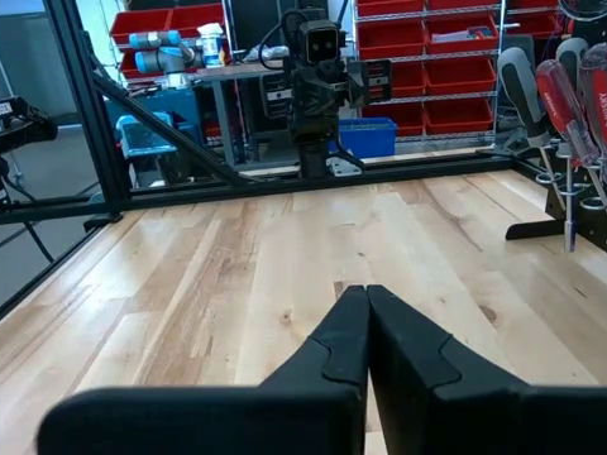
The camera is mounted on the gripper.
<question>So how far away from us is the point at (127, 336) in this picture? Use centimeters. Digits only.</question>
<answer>39.3</answer>
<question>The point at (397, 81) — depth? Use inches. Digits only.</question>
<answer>137.6</answer>
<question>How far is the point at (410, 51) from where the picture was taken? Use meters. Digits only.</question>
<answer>3.388</answer>
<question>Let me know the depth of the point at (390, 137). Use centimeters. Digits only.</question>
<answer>268.1</answer>
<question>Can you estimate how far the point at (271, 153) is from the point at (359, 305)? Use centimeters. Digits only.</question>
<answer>300.2</answer>
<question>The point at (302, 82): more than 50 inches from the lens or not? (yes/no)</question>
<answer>no</answer>
